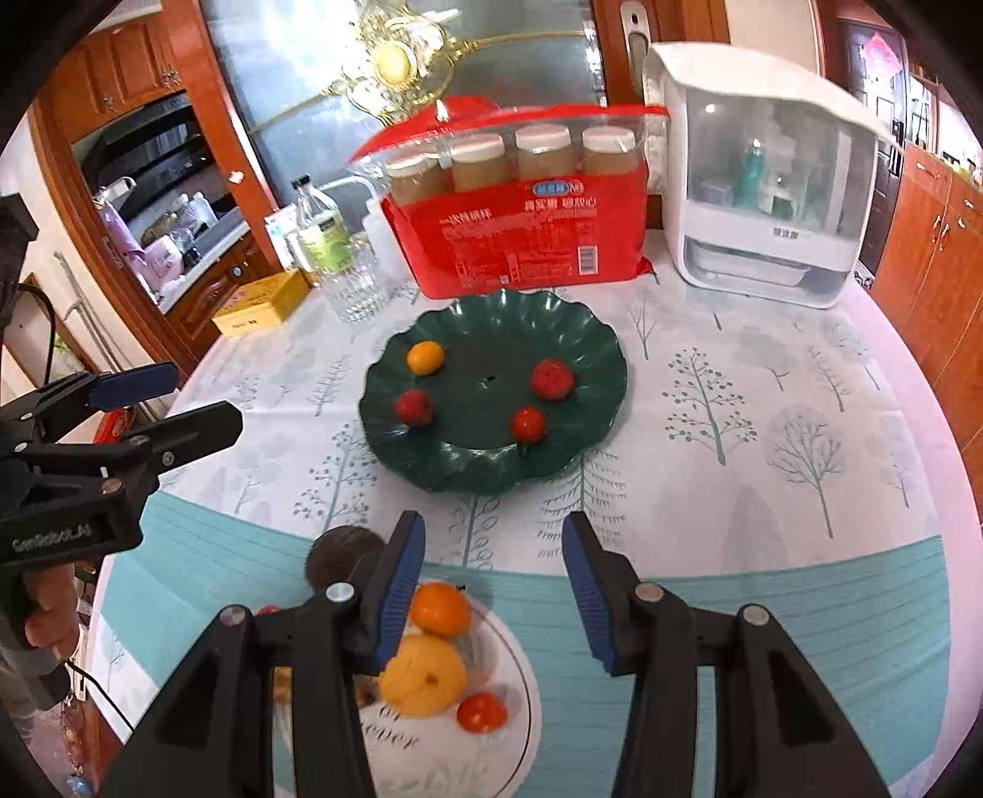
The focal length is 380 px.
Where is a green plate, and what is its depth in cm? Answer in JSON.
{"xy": [496, 336], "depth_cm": 37.9}
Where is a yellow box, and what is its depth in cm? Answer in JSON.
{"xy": [264, 303], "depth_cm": 49.8}
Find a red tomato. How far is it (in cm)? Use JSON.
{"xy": [483, 713], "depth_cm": 16.8}
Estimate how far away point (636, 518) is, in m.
0.247
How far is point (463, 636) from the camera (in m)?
0.220
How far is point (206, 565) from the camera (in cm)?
28.2
